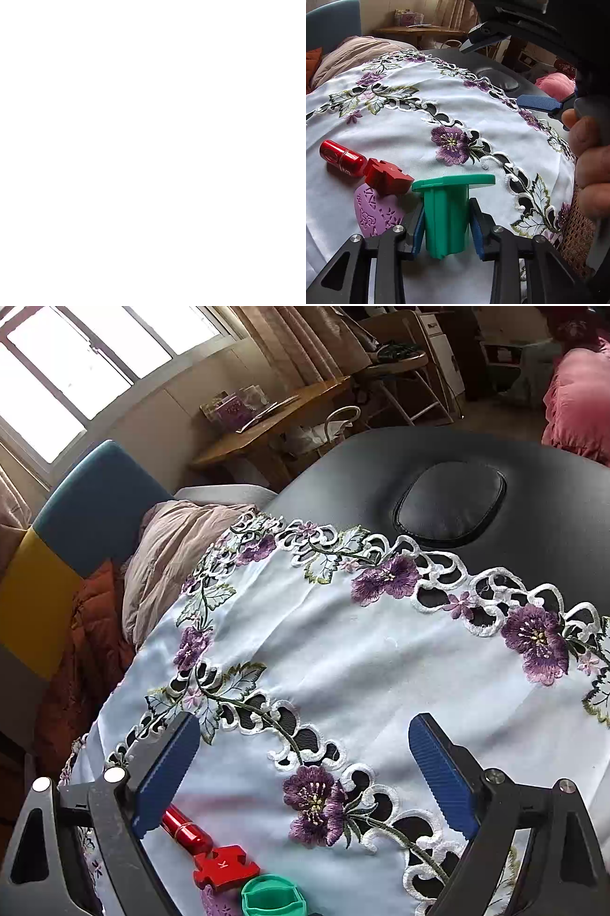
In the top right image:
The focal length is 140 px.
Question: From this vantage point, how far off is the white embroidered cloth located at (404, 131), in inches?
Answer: ~6.7 in

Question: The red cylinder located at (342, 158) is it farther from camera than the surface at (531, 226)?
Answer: no

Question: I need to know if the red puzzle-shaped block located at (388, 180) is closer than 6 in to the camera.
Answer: yes

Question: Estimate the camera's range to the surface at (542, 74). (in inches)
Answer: ~60.5 in

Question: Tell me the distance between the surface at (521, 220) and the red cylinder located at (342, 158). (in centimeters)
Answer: ~20.1 cm

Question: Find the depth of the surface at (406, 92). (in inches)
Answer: ~8.8 in

